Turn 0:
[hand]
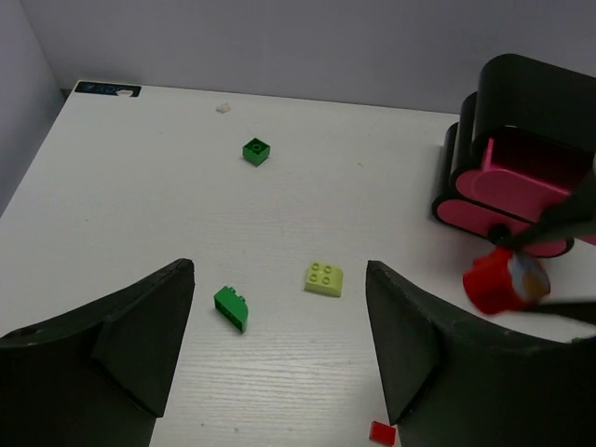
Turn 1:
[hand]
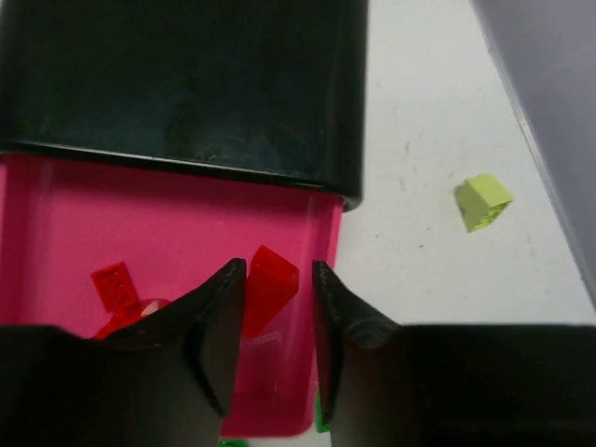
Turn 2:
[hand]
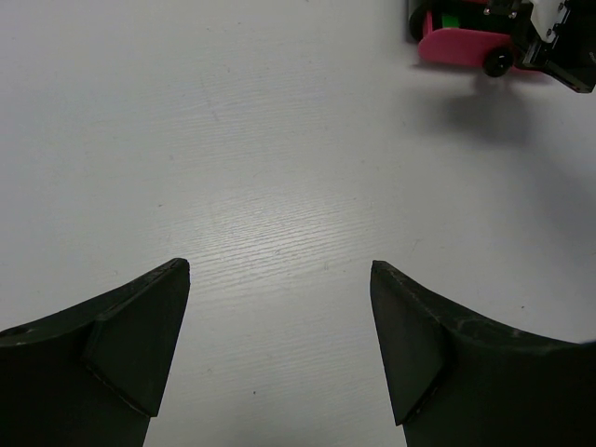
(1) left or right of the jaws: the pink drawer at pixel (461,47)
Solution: right
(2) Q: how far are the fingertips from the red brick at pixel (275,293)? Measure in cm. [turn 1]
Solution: 1.1
